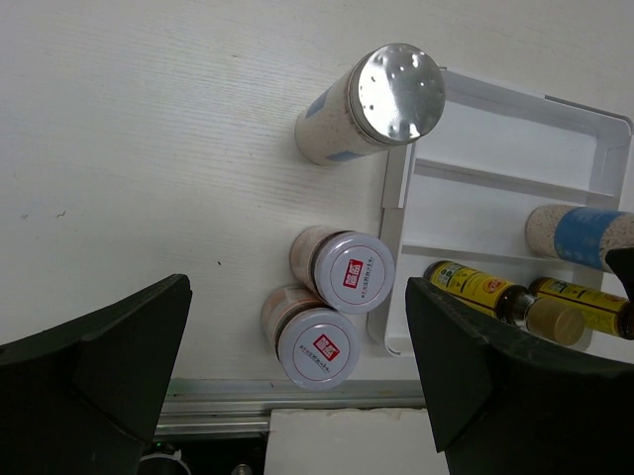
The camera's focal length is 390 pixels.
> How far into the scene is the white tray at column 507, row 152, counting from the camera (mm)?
419 mm.
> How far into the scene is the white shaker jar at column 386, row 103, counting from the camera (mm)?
223 mm.
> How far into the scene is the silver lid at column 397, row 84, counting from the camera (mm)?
223 mm.
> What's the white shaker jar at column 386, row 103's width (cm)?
5.2 cm.
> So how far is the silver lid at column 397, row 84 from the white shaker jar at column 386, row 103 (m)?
0.013 m.
